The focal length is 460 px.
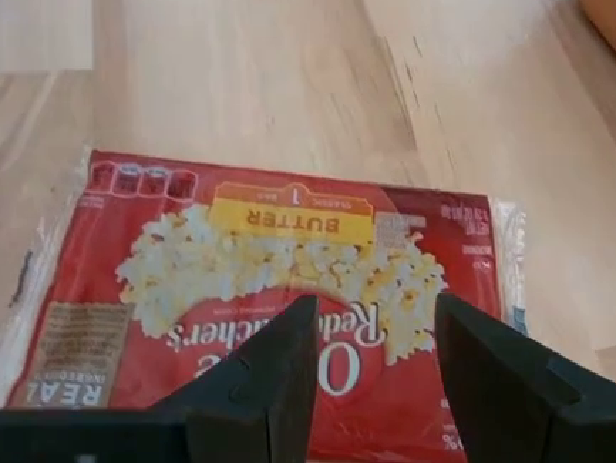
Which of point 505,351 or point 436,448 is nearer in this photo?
point 505,351

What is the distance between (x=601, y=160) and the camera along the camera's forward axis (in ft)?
0.723

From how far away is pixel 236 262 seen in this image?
0.536 feet

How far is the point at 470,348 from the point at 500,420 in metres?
0.014

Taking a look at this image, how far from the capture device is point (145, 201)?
17.2cm

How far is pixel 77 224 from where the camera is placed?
0.167m

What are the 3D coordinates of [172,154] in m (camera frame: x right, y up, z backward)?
(-0.055, 0.032, -0.194)

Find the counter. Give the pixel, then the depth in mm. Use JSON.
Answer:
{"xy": [271, 101], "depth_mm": 212}

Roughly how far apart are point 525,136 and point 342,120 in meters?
0.093

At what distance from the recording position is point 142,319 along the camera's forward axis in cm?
15.1

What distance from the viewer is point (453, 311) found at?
0.094 metres

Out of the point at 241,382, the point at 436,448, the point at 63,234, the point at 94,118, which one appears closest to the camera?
the point at 241,382

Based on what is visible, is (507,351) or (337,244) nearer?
(507,351)

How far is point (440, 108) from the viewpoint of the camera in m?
0.223

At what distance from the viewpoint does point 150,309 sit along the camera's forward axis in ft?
0.503

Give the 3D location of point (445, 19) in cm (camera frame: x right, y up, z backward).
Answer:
(7.8, 12.0, -25.4)

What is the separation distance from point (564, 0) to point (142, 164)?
27.1 cm

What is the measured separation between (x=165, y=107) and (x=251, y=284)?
9.5cm
